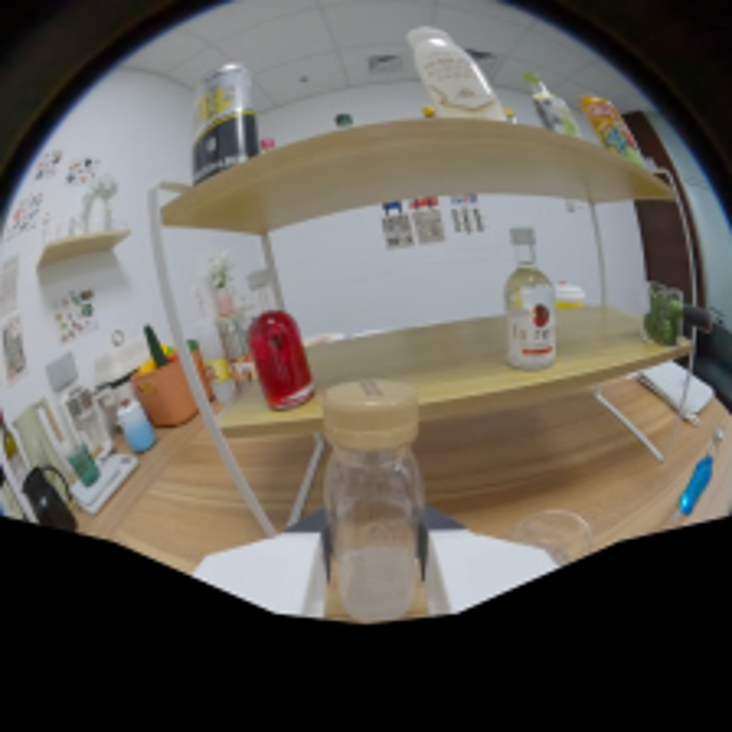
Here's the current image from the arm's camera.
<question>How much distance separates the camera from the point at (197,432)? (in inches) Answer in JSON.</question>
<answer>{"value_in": 21.2}</answer>
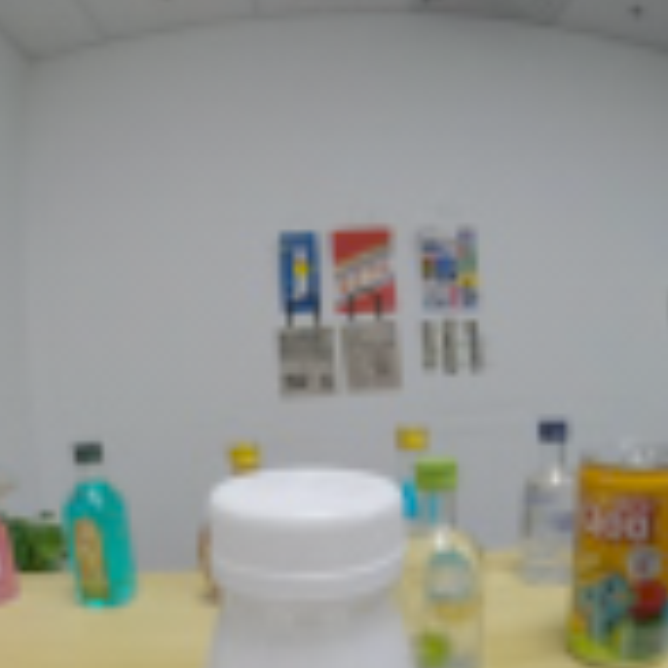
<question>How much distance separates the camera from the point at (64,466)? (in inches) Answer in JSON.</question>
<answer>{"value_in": 78.6}</answer>
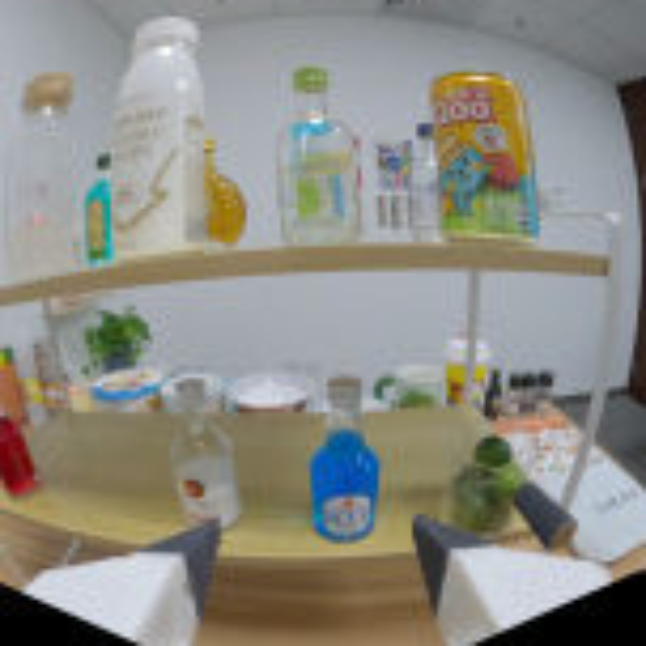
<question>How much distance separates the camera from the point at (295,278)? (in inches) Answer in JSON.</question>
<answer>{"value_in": 79.1}</answer>
